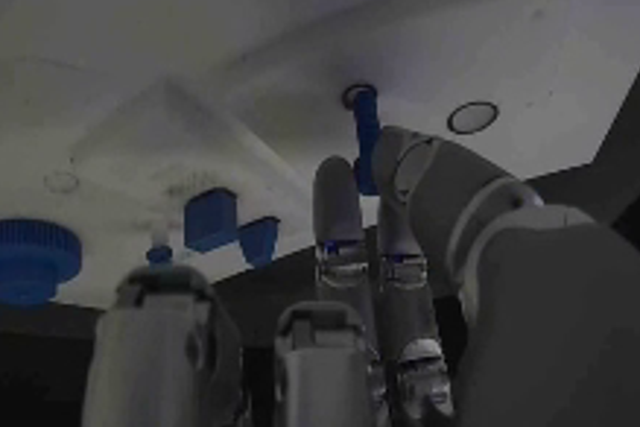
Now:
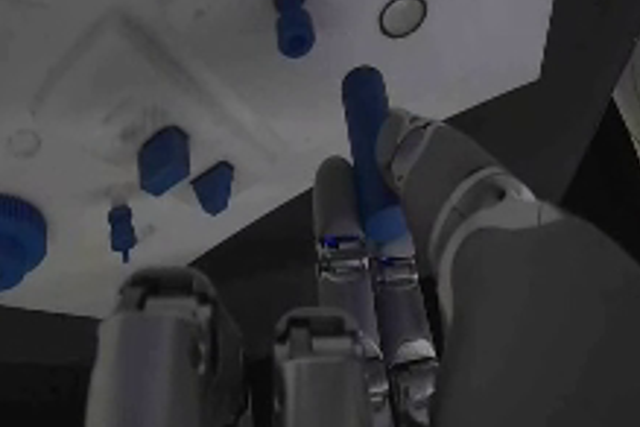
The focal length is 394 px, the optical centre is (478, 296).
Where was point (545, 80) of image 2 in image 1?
[596, 164]
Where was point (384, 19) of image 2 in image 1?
[453, 119]
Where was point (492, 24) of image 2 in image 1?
[558, 122]
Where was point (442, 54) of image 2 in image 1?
[504, 145]
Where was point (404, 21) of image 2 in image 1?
[473, 122]
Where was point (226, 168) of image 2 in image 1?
[272, 221]
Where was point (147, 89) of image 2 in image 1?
[197, 156]
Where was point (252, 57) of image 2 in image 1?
[311, 137]
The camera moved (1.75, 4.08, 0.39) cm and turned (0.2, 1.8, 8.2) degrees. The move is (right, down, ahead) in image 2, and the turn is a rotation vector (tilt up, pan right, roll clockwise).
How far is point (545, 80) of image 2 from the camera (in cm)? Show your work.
In image 1: (596, 164)
Lens distortion: too large to triangulate
Estimated depth: about 27.9 cm
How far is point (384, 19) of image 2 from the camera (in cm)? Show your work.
In image 1: (453, 119)
Lens distortion: too large to triangulate
Estimated depth: about 15.3 cm
